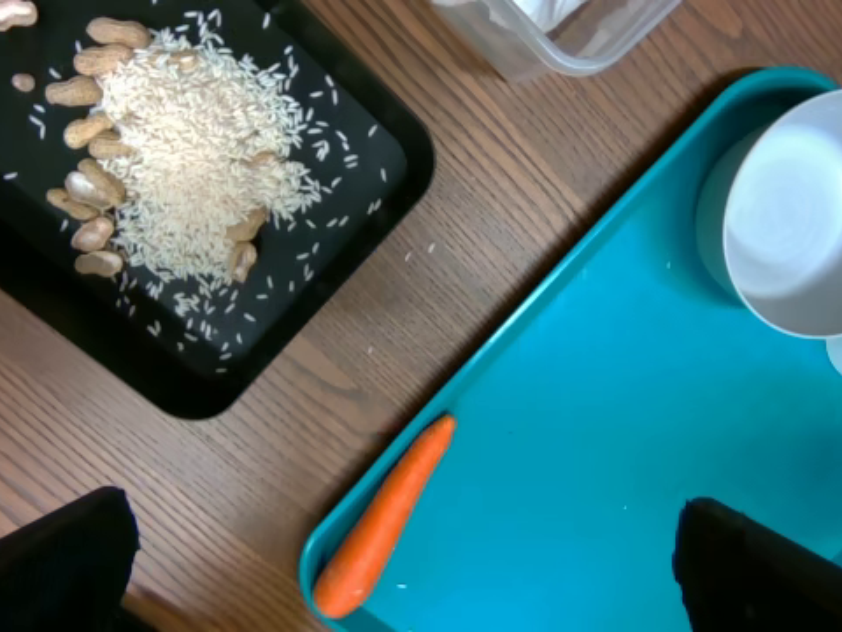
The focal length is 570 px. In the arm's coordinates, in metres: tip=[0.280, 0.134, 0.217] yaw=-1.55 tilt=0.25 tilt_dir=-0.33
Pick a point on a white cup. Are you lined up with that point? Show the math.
White cup: pixel (828, 202)
Spot straight below the gripper: (368, 289)
Gap right in the picture: about 0.256 m
Gap up in the picture: about 0.051 m
Picture right, in the arm's axes = (cos(yaw), sin(yaw)) = (cos(-1.55), sin(-1.55)) = (0.021, -1.000)
Picture up, in the arm's axes = (-sin(yaw), cos(yaw)) = (1.000, 0.021)
Move = gap right * picture right + gap up * picture up = 0.256 * (0.021, -1.000) + 0.051 * (1.000, 0.021) = (0.056, -0.255) m
New position = tip + move = (0.280, 0.134) + (0.056, -0.255) = (0.336, -0.121) m
Distance to move = sqrt(0.056^2 + (-0.255)^2) = 0.261 m
Lined up (within 0.02 m)? 0.261 >= 0.02, so no
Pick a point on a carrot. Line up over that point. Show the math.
Carrot: pixel (348, 578)
Spot straight below the gripper: (368, 289)
Gap right in the picture: about -0.012 m
Gap up in the picture: about -0.160 m
Picture right, in the arm's axes = (cos(yaw), sin(yaw)) = (cos(-1.55), sin(-1.55)) = (0.021, -1.000)
Picture up, in the arm's axes = (-sin(yaw), cos(yaw)) = (1.000, 0.021)
Move = gap right * picture right + gap up * picture up = -0.012 * (0.021, -1.000) + (-0.160) * (1.000, 0.021) = (-0.160, 0.009) m
New position = tip + move = (0.280, 0.134) + (-0.160, 0.009) = (0.120, 0.143) m
Distance to move = sqrt((-0.160)^2 + 0.009^2) = 0.160 m
Lined up already (within 0.02 m)? 0.160 >= 0.02, so no
